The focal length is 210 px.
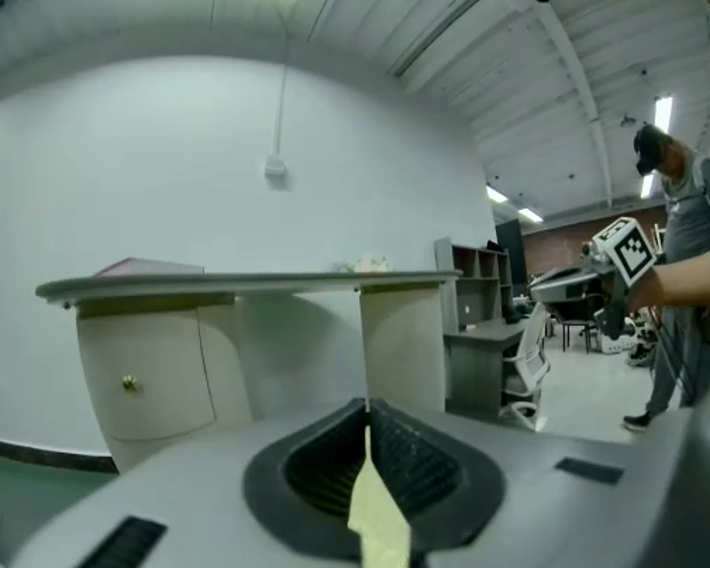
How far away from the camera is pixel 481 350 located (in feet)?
3.33

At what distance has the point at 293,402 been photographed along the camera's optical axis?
2.796 ft

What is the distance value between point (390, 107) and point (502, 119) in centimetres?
158.2

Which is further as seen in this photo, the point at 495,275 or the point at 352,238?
the point at 495,275

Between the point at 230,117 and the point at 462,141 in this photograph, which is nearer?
the point at 230,117

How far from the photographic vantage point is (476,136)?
2110mm

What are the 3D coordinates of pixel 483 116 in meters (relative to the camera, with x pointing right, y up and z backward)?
(1.388, 1.886, -1.776)

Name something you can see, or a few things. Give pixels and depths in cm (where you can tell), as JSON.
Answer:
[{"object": "table", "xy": [243, 281], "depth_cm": 34.1}, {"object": "stool", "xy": [383, 543]}]

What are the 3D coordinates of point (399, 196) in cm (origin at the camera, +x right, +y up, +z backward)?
(26.6, 53.8, -123.7)

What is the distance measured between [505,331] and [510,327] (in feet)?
0.47

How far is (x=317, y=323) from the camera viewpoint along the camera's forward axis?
0.94 metres

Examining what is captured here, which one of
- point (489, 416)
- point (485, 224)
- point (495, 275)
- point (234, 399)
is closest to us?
point (234, 399)

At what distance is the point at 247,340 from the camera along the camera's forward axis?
79.6cm

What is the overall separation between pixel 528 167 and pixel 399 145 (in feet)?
9.66

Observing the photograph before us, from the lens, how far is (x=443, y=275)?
1.847ft

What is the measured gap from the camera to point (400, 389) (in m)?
0.61

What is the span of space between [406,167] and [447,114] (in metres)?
1.08

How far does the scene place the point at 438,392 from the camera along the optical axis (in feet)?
2.01
